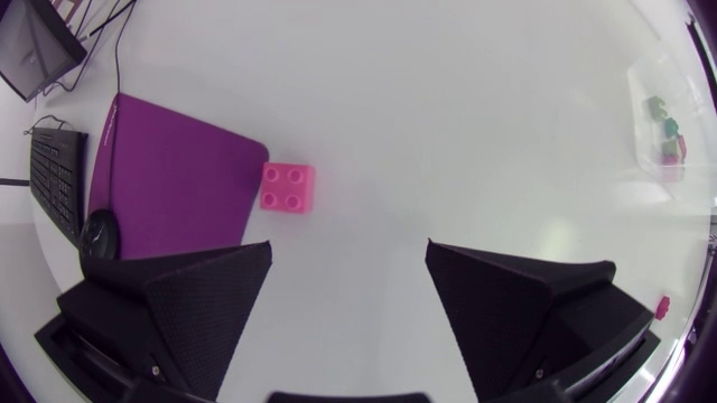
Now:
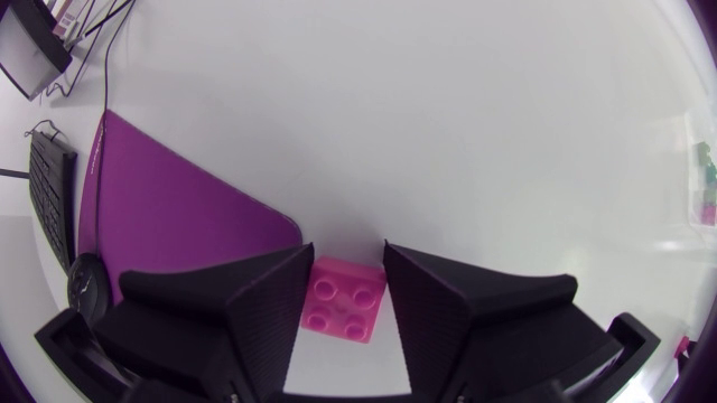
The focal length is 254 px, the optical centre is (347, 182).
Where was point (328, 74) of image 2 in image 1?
[286, 51]
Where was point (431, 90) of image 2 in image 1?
[353, 55]
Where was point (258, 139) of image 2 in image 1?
[239, 96]
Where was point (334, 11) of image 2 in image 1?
[291, 9]
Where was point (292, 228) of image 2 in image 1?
[262, 149]
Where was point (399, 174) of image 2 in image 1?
[330, 108]
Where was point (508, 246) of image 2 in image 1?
[415, 155]
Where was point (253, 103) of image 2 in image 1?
[236, 74]
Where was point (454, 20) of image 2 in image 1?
[374, 7]
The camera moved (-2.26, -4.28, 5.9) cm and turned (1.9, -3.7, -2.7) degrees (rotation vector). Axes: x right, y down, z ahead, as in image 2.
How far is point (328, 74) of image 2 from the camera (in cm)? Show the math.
Same point in image 1: (286, 51)
Lens distortion: too large to triangulate
Depth by eye ≈ 12.6 cm
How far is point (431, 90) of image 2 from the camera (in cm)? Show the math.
Same point in image 1: (353, 55)
Lens distortion: too large to triangulate
Depth by eye ≈ 11.8 cm
